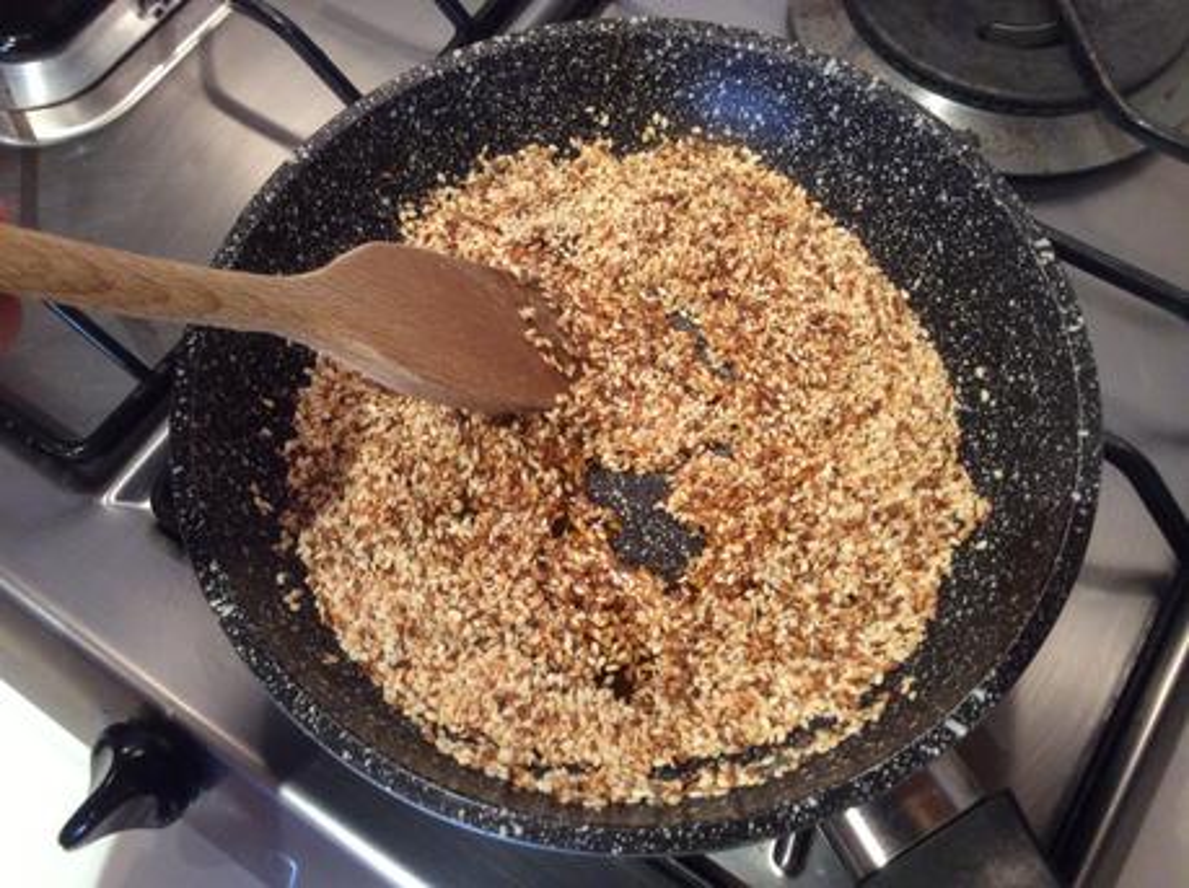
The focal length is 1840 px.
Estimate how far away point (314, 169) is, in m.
0.526
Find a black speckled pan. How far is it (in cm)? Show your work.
Location: (848, 177)
Endpoints: (180, 402), (1089, 379)
Size in the image = sqrt((1089 - 180)^2 + (402 - 379)^2) = 909 px
Actual size: about 25.5 cm
Distance from the camera = focal length * actual size / size in the image = 1840 * 25.5 / 909 = 51.6 cm
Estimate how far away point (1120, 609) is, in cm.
50.6
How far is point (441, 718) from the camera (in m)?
0.492
